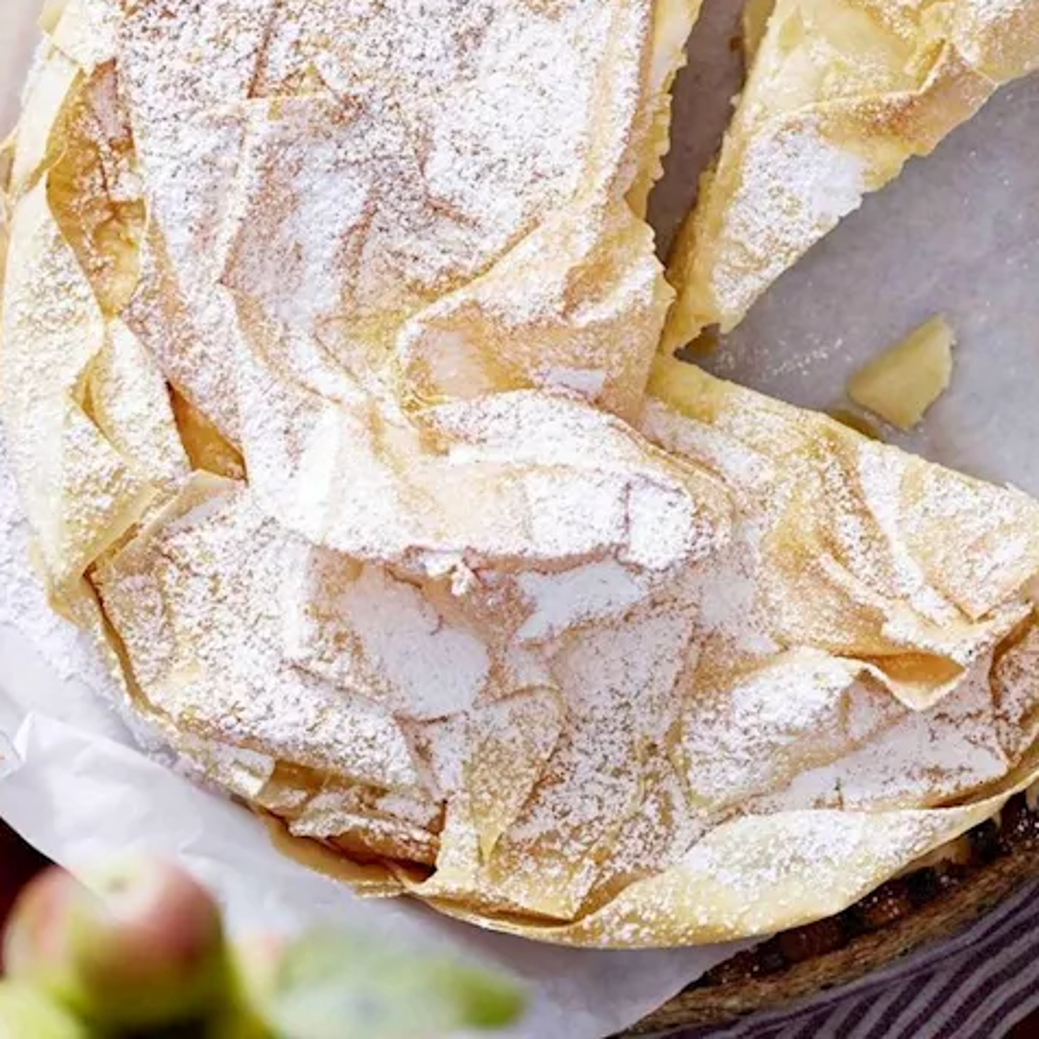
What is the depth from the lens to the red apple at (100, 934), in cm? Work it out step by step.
Opposite edges: (2, 945), (227, 945)
Physical span across the view ≈ 3.4 cm
Span in the image = 227 − 2 = 225 px
Focal length ≈ 4030 px
Distance = focal length × physical span ÷ span in the image = 4030 × 3.4 ÷ 225 = 60.9 cm
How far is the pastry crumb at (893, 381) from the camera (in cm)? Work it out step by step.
Opposite edges: (949, 323), (865, 423)
Physical span across the view ≈ 2.8 cm
Span in the image = √((949 − 865)² + (423 − 323)²) = 131 px
Distance = focal length × physical span ÷ span in the image = 4030 × 2.8 ÷ 131 = 86.1 cm
